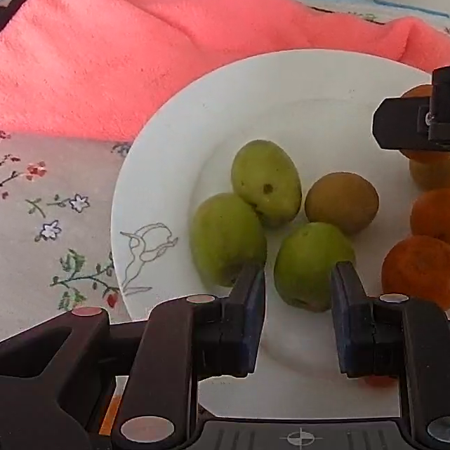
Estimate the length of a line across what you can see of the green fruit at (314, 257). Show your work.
True size ≈ 3.2 cm
Edges: (289, 304), (332, 225)
Size in pixels = sqrt((332 - 289)^2 + (304 - 225)^2) = 90 px
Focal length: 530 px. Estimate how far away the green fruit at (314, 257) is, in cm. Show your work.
Distance from the camera = focal length * true size / size in pixels = 530 * 3.2 / 90 = 18.8 cm
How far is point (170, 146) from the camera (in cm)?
22.2
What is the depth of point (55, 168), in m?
0.222
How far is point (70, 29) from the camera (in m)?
0.246
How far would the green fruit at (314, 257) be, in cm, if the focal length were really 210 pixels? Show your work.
Distance from the camera = focal length * true size / size in pixels = 210 * 3.2 / 90 = 7.5 cm
